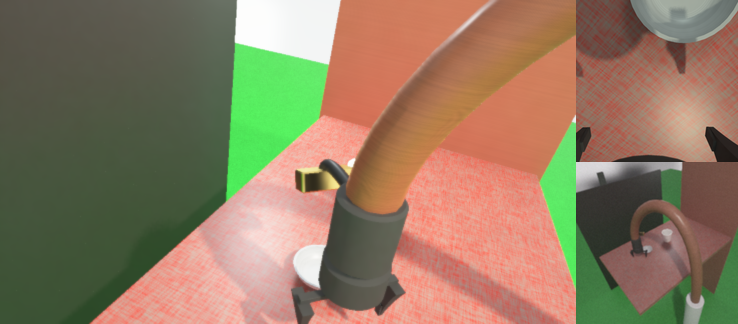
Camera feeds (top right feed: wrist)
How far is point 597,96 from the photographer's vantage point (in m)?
0.169

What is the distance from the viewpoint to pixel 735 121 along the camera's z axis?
0.631ft

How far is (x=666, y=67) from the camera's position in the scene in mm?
164

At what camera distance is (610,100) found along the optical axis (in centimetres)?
17.2

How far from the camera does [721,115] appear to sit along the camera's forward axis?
188mm

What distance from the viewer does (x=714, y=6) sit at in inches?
5.51

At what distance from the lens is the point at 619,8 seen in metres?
0.142

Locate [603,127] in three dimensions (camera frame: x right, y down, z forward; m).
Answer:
(-0.055, 0.047, 0.183)

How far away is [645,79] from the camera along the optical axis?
16.7 centimetres

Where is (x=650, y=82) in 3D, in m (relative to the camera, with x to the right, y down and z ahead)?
(-0.006, 0.001, 0.168)

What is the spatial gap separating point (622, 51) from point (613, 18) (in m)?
0.027

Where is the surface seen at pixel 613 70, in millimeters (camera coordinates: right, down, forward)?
(-39, -9, 161)

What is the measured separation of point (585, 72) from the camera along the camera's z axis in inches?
6.29

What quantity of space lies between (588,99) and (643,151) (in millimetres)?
83
